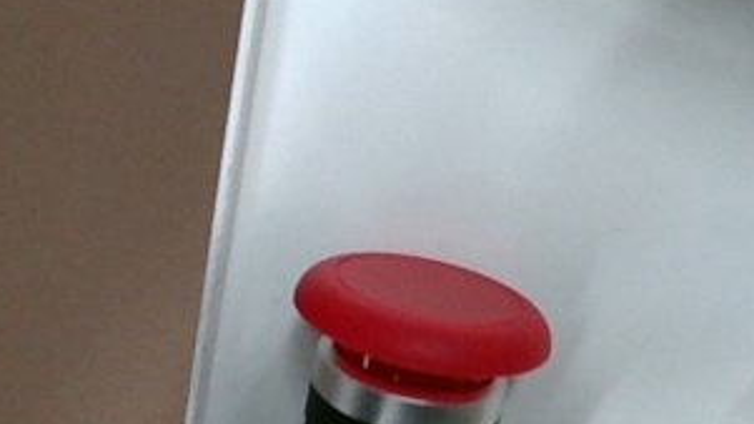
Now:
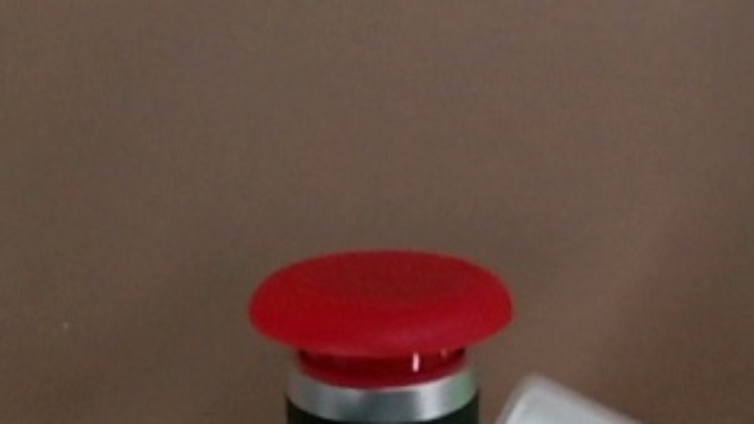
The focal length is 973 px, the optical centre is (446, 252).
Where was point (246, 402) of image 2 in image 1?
[115, 208]
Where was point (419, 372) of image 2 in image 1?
moved
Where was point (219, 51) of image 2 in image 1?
out of view
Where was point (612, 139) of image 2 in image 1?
out of view
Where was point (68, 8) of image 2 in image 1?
out of view
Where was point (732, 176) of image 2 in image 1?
out of view
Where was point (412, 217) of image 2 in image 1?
out of view
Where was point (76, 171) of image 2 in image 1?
out of view
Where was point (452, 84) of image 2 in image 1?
out of view
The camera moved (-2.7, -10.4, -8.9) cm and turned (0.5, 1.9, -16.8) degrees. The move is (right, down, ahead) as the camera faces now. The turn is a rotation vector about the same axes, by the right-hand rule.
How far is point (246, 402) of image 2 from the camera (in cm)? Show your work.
Match in image 1: (115, 208)
Lens distortion: small
Corrected for the turn = (115, 208) rotated by (-0.5, -1.9, 16.8) degrees = (105, 116)
Parallax in y = 116 − 402 = -286 px
Pixels from centre = 116 − 252 = -136 px
Depth = (focal length × move down − pixels from centre × move ahead) ÷ parallax = (973 × (-10.4) − (-136) × (-8.9)) ÷ (-286) = (-10119.2 − 1210.4) ÷ (-286) = -11329.6 ÷ (-286) = 39.6 cm
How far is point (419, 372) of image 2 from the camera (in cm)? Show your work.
Match in image 1: it moved, so can't triangulate
Depth by eye ≈ 14.0 cm
